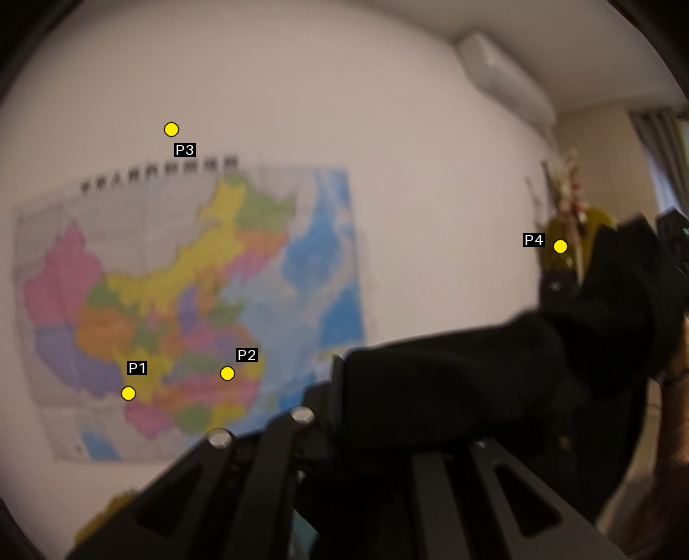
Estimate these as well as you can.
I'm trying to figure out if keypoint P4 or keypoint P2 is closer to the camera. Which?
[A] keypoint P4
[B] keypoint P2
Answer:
[B]
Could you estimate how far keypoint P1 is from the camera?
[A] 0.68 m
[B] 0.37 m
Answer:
[B]
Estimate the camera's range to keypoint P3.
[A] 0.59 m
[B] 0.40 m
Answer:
[B]
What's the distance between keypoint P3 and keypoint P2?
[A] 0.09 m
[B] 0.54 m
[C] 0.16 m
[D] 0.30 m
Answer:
[B]
